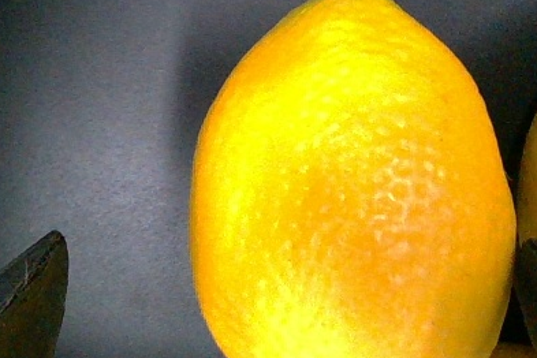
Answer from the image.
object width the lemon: 67 mm
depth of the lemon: 81 mm
